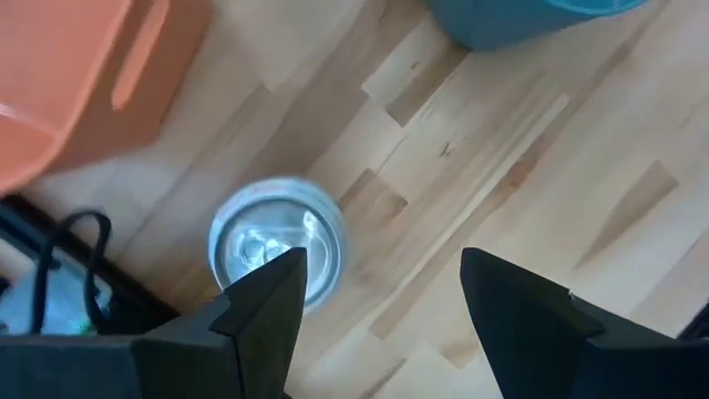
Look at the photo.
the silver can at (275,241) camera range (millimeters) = 153
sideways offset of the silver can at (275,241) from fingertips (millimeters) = left 45
